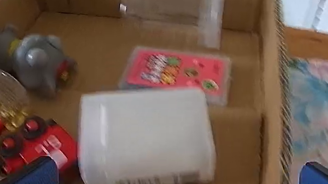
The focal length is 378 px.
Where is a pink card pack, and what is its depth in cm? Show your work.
Pixel: (177, 73)
Endpoints: (128, 62), (229, 82)
Span in pixels = √((229 − 128)² + (82 − 62)²) = 103 px
Real span ≈ 8.9 cm
Distance = focal length × real span ÷ span in pixels = 378 × 8.9 ÷ 103 = 32.7 cm
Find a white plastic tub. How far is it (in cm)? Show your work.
Pixel: (144, 141)
Endpoints: (78, 144), (212, 134)
Span in pixels = √((212 − 78)² + (144 − 134)²) = 134 px
Real span ≈ 8.5 cm
Distance = focal length × real span ÷ span in pixels = 378 × 8.5 ÷ 134 = 24.0 cm
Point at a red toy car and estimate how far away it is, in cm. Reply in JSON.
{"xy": [36, 141], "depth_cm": 23.9}
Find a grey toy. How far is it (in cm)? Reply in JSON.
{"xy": [36, 60], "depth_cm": 28.2}
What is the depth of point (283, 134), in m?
0.21
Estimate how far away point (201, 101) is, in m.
0.25
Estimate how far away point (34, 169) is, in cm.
11.1
